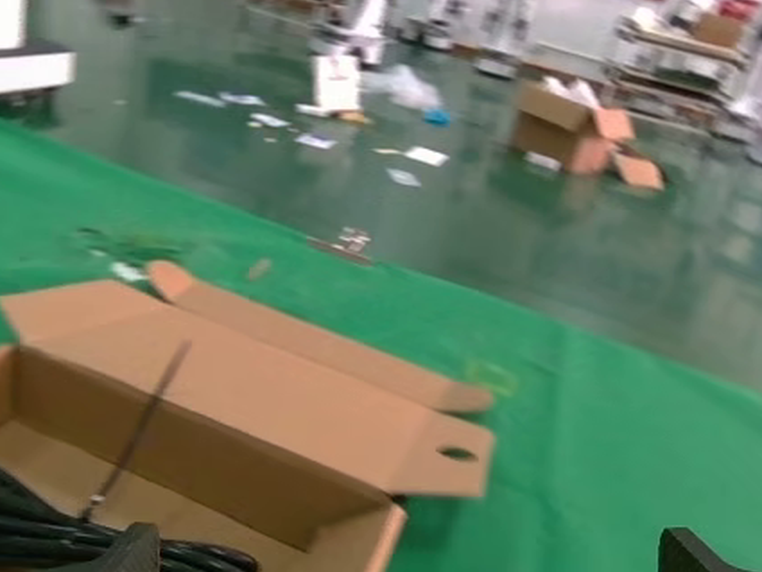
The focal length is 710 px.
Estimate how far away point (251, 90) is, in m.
4.122
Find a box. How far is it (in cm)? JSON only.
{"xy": [562, 130], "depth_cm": 385.5}
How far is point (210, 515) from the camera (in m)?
0.387
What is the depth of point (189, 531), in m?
0.374
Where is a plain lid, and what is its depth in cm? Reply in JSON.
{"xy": [382, 440], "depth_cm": 43.6}
